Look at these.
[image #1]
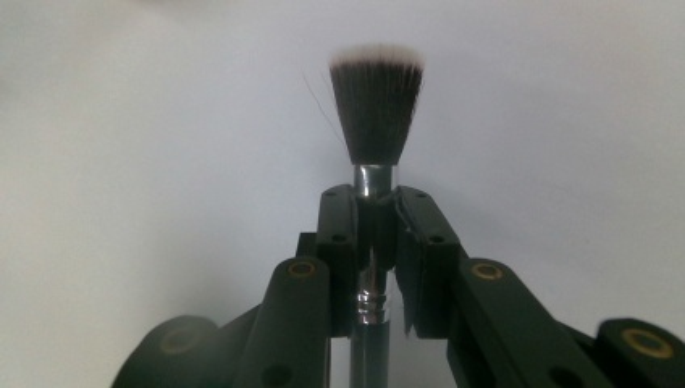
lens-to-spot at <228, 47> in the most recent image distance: 19.6 centimetres
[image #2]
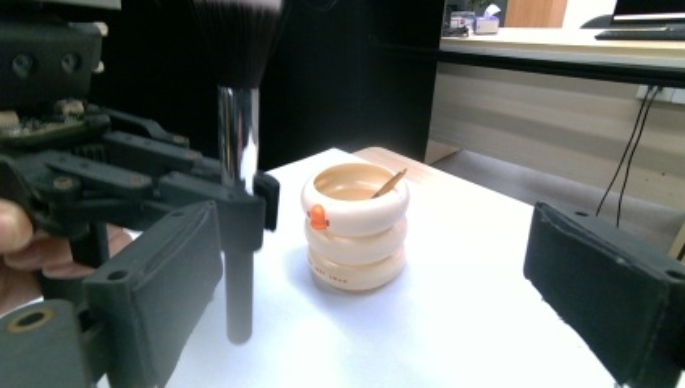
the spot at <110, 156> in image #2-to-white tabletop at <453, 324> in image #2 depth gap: 13.8 centimetres
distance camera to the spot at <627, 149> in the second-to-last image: 13.8 centimetres
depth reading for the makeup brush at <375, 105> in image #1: 7.8 centimetres
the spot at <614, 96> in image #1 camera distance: 14.4 centimetres
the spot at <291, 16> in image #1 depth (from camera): 19.1 centimetres
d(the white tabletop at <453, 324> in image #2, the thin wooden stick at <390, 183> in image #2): 13.2 centimetres
